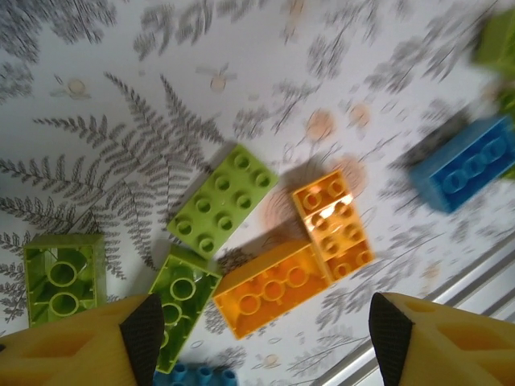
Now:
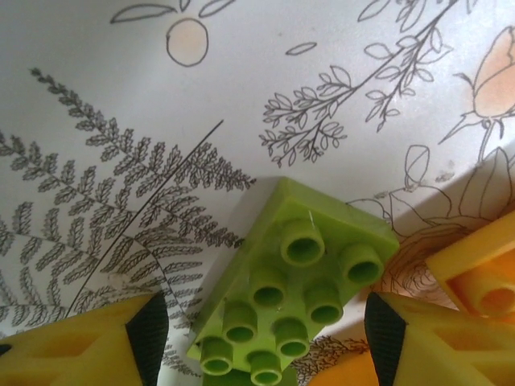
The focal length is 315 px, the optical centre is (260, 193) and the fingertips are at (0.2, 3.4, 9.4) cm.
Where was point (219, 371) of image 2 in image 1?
[184, 234]
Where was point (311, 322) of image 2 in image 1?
[238, 209]
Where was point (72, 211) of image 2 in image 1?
[142, 134]
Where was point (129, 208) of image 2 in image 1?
[169, 140]
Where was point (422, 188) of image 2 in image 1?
[289, 164]
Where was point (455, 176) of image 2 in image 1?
[301, 162]
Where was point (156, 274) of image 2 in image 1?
[164, 180]
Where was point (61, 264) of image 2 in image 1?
[119, 161]
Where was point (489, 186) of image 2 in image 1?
[314, 169]
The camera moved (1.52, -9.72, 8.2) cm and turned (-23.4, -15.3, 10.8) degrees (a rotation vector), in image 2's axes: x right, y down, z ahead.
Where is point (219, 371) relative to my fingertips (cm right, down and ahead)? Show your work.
Match in image 1: (184, 234)
Lens distortion: small
Without the rotation = (184, 234) rotated by (23.4, 15.3, -10.8) degrees = (266, 109)
Parallax in y = 109 − 371 = -262 px
Pixels from centre = 109 − 193 = -84 px
Depth = (focal length × move down − pixels from centre × move ahead) / parallax = (315 × (-9.72) − (-84) × 8.2) / (-262) = (-3061.8 − (-688.8)) / (-262) = -2373 / (-262) = 9.1 cm
Right of the camera = (x − centre x) × depth / focal length = (219 − 260) × 9.1 / 315 = -1.2 cm
Down from the camera = (y − centre y) × depth / focal length = (371 − 193) × 9.1 / 315 = 5.1 cm
Offset = (right, down, depth) − fingertips = (-1.2, 5.1, 9.1) − (0.2, 3.4, 9.4) = (-1.4, 1.7, -0.3) cm
Would closing now pinch that exact spot? maybe
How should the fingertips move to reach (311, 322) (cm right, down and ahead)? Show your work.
Match in image 1: (238, 209)
Lens distortion: small
Without the rotation = (238, 209) rotated by (23.4, 15.3, -10.8) degrees = (316, 70)
Parallax in y = 70 − 322 = -252 px
Pixels from centre = 70 − 193 = -123 px
Depth = (focal length × move down − pixels from centre × move ahead) / parallax = (315 × (-9.72) − (-123) × 8.2) / (-252) = (-3061.8 − (-1008.6)) / (-252) = -2053.2 / (-252) = 8.1 cm
Right of the camera = (x − centre x) × depth / focal length = (311 − 260) × 8.1 / 315 = 1.3 cm
Down from the camera = (y − centre y) × depth / focal length = (322 − 193) × 8.1 / 315 = 3.3 cm
Offset = (right, down, depth) − fingertips = (1.3, 3.3, 8.1) − (0.2, 3.4, 9.4) = (1.1, -0.1, -1.3) cm
Would closing now pinch that exact spot? yes
